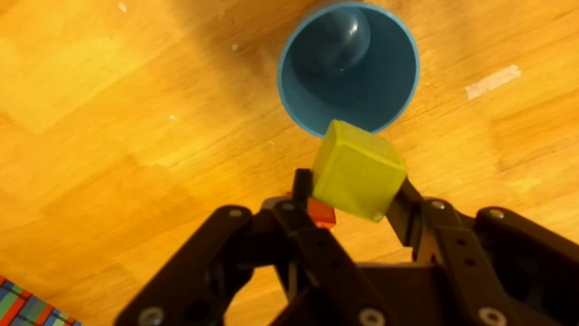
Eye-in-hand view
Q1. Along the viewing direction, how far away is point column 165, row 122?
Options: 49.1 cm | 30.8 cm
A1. 30.8 cm

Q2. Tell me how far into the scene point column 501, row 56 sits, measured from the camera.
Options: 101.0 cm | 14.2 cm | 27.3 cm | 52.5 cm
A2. 27.3 cm

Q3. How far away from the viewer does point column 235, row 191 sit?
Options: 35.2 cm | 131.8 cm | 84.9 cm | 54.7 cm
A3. 35.2 cm

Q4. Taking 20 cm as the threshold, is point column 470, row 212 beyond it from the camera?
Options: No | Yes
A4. Yes

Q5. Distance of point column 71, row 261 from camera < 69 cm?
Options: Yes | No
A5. Yes

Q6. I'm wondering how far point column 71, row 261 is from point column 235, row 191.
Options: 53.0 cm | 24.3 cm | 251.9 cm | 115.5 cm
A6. 24.3 cm

